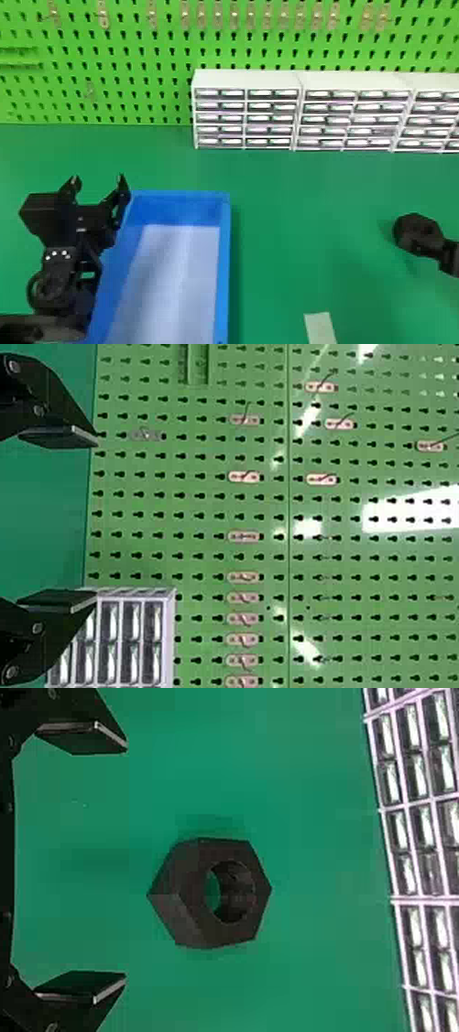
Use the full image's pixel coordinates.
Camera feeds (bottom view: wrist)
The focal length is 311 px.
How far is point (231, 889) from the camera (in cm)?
28.9
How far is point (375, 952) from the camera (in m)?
0.512
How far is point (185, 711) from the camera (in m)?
0.294
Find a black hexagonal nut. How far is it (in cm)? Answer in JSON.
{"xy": [188, 902], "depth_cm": 22.2}
